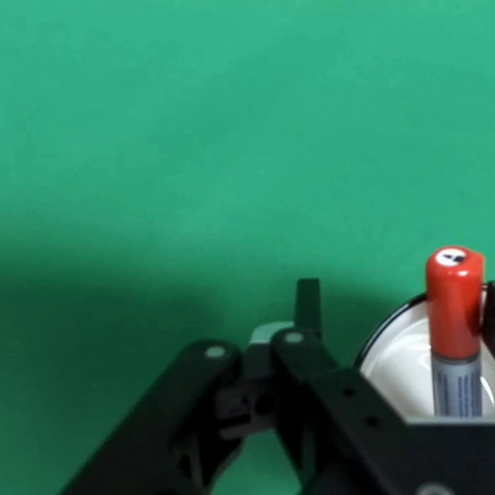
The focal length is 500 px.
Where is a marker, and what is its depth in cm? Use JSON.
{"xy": [456, 303], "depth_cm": 16.2}
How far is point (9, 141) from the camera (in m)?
0.275
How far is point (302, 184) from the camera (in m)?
0.277
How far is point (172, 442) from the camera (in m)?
0.088
